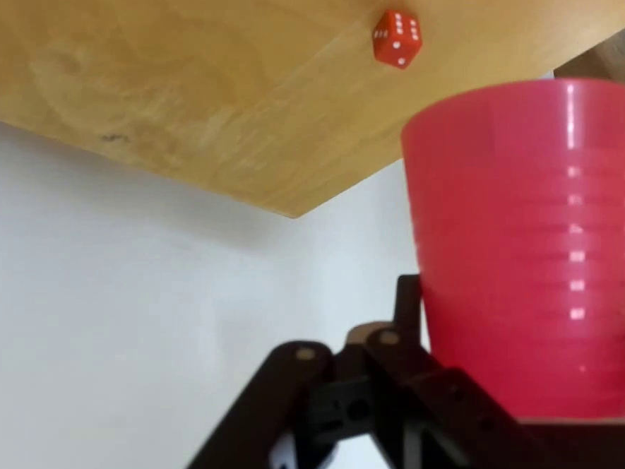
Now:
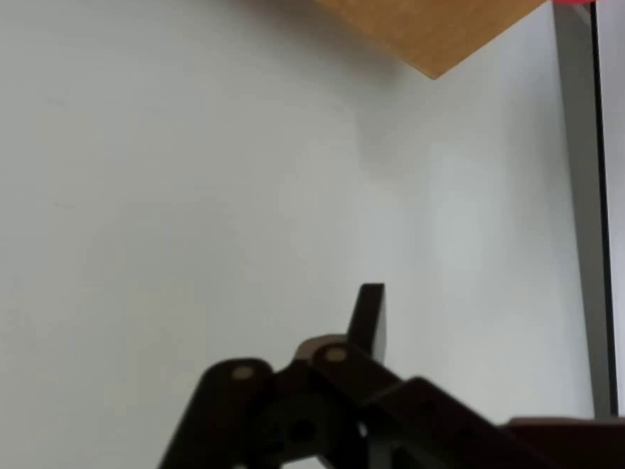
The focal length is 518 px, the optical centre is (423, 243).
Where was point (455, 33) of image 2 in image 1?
[311, 182]
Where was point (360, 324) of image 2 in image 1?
on the gripper
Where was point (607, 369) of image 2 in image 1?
hidden
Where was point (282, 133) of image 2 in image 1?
[106, 298]
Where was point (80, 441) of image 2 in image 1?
out of view
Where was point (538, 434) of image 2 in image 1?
on the gripper
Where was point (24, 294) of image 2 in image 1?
out of view
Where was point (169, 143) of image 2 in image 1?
out of view
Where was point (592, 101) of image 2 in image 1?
hidden
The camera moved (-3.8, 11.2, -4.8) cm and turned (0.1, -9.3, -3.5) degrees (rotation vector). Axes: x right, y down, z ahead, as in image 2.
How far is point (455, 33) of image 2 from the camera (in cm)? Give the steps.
Same point in image 1: (311, 182)
Lens distortion: small
Corrected for the turn = (311, 182) rotated by (-0.1, 9.3, 3.5) degrees = (401, 180)
Shift in y = 180 - 33 = 147 px
Pixels from centre = 180 - 243 = -63 px
Depth = (focal length · move down - pixels from centre · move ahead) / shift = (518 · 11.2 - (-63) · (-4.8)) / 147 = (5801.6 - 302.4) / 147 = 5499.2 / 147 = 37.4 cm
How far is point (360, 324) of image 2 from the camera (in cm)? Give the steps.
Same point in image 1: it moves with the camera, so can't triangulate
Depth by eye ≈ 13.0 cm
